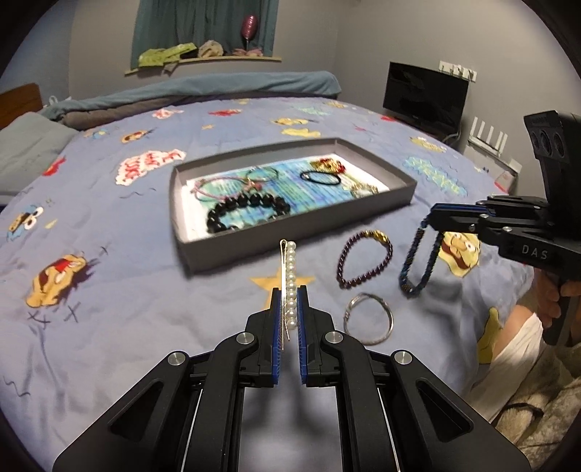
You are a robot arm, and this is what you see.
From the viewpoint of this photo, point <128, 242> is 0.204 metres away.
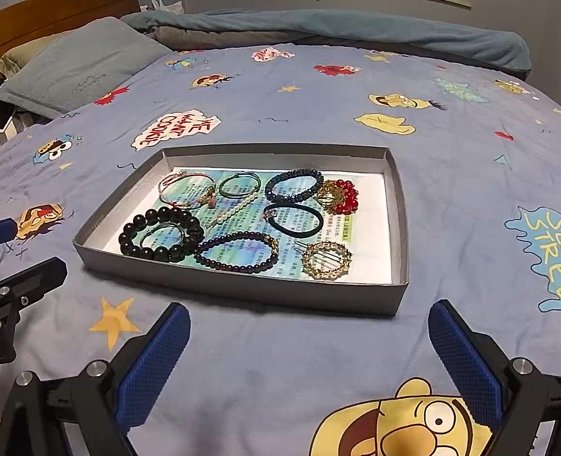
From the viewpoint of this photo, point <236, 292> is 0.209 metres away.
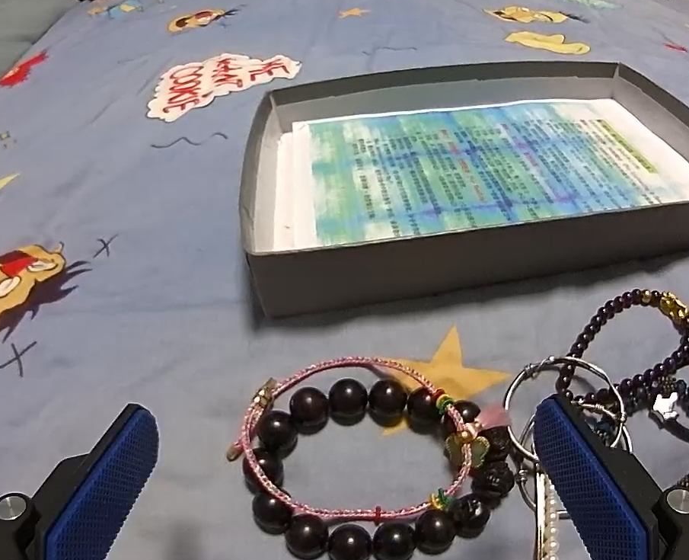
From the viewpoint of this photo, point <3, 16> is 0.689 metres away.
